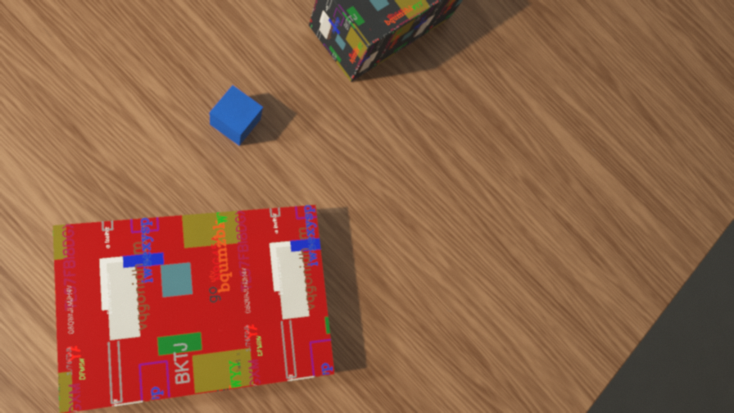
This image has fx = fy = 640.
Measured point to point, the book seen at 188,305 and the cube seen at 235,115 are 15.6 cm apart.
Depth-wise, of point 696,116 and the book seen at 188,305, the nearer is the book seen at 188,305.
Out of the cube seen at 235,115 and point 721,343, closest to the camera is the cube seen at 235,115.
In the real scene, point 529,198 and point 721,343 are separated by 133.2 cm, point to point.
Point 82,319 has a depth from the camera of 46.3 cm.
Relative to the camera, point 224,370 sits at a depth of 47.8 cm.
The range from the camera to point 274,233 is 50.7 cm.
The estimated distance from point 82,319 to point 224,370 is 10.9 cm.
